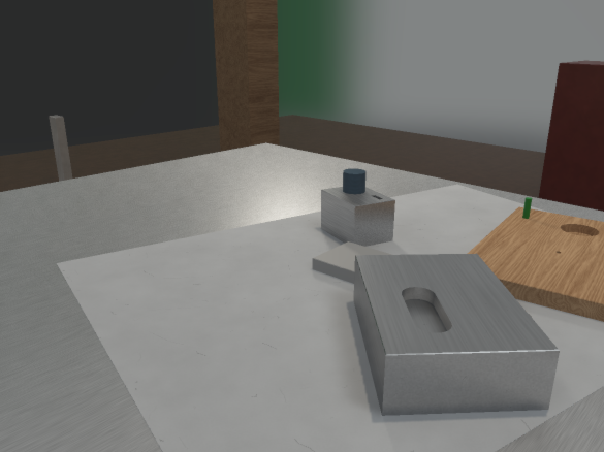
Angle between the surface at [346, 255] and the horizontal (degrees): 0°
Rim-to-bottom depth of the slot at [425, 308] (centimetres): 0.9 centimetres
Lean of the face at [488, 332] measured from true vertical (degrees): 90°
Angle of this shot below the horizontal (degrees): 20°
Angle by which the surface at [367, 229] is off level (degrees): 90°
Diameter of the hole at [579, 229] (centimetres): 3.6 centimetres
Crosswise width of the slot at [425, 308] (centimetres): 2.2 centimetres
